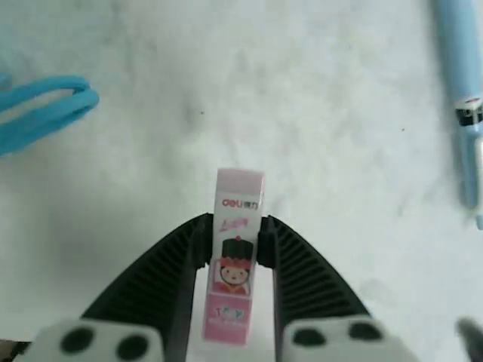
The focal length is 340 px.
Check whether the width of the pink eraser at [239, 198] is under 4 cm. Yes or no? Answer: Yes
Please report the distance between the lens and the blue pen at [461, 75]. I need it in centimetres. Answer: 15.6 cm
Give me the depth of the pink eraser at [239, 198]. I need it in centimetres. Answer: 13.2 cm
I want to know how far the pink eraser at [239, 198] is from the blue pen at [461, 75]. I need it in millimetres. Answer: 118 mm
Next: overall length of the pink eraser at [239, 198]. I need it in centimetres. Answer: 7.1 cm
